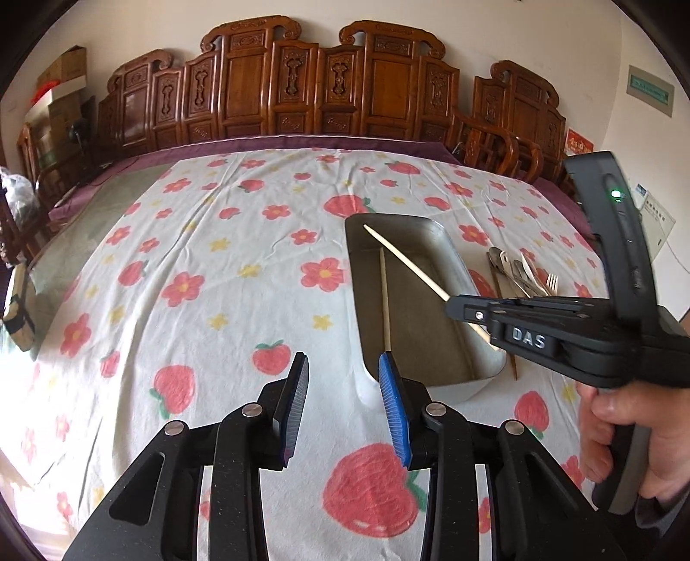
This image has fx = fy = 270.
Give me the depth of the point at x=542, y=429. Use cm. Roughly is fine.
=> 18 cm
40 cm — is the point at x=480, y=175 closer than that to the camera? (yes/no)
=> no
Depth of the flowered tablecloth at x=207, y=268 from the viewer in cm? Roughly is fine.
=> 30 cm
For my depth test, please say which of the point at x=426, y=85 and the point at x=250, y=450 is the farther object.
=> the point at x=426, y=85
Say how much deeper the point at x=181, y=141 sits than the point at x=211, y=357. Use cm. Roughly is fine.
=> 81 cm
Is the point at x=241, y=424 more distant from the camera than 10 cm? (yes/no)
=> no
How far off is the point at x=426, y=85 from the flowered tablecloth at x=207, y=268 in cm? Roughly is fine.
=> 130 cm
